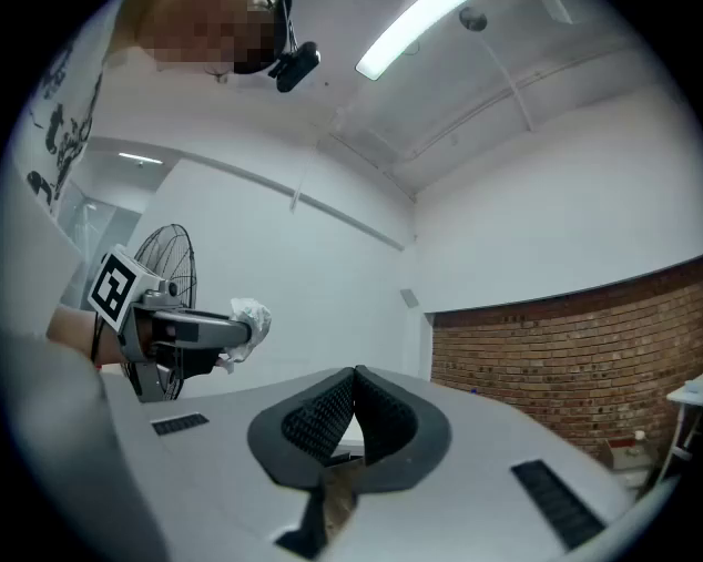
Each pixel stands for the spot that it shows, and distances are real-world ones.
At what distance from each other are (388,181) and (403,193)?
12.28 inches

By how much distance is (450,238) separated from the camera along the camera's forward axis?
1787 millimetres

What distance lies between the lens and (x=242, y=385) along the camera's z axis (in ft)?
3.076

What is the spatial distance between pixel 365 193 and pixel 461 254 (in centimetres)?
132.7

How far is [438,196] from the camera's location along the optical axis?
6.835 ft

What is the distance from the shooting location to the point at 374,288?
1740mm

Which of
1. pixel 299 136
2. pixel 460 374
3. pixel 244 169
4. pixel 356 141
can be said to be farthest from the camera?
pixel 356 141

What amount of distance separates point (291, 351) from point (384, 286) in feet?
3.781

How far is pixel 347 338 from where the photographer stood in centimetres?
145.4

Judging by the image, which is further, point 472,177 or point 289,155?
point 472,177

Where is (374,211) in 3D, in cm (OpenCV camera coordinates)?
(27.3, -84.0, 191.4)

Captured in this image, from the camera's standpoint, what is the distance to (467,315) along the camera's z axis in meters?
1.555

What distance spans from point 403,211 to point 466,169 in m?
1.074

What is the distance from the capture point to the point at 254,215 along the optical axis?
122.8 cm

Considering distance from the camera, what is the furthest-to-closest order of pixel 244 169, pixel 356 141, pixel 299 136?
pixel 356 141
pixel 299 136
pixel 244 169

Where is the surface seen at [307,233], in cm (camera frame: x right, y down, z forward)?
(-39.7, -43.3, 146.2)

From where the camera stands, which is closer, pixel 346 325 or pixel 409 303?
pixel 346 325

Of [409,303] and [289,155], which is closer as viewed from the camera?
[289,155]

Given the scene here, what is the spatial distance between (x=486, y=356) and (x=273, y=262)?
6.872ft

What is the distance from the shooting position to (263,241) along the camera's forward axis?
1235mm

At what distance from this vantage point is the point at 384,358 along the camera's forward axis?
5.334 feet

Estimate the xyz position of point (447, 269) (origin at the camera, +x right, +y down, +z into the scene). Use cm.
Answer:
(108.3, -12.6, 173.7)

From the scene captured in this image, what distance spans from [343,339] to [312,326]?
0.312 m
